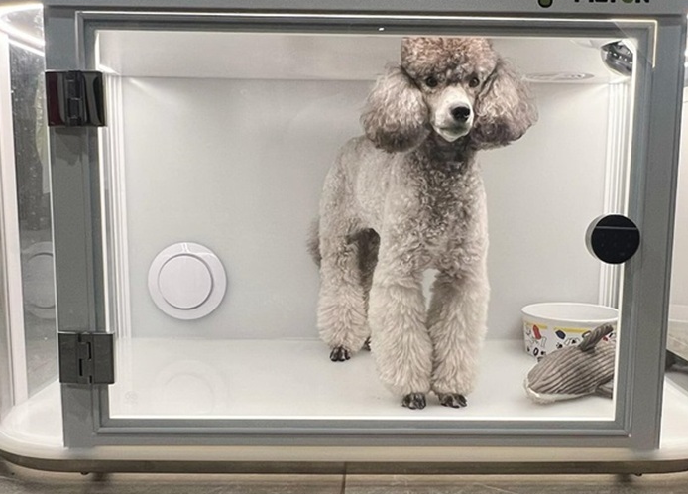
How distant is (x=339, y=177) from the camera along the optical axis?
3.77ft

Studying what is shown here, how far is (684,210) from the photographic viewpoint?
3.16ft

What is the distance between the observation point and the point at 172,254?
1.16m

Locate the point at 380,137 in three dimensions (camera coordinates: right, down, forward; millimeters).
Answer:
(52, -155, 962)

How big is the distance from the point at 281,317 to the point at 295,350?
7cm

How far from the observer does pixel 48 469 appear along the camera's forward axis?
3.00 feet

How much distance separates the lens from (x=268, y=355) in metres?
1.16

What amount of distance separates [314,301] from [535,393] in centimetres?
42

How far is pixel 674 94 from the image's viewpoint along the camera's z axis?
85cm

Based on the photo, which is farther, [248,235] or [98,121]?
[248,235]

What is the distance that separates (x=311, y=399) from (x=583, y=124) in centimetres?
60

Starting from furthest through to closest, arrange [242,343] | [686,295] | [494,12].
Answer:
[242,343], [686,295], [494,12]

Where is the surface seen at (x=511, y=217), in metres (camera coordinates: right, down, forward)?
(0.27, -0.05, 1.08)

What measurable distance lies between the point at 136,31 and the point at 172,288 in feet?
1.54

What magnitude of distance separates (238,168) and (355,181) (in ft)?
0.64

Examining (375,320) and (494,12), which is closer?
(494,12)

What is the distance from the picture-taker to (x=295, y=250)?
117cm

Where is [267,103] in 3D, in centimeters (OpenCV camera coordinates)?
(-12, -23, 108)

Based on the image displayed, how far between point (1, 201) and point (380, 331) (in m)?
0.57

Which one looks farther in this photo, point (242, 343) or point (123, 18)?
point (242, 343)

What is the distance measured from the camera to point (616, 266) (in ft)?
3.00

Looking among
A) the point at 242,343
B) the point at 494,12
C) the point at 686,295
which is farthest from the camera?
the point at 242,343

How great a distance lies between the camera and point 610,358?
996 mm
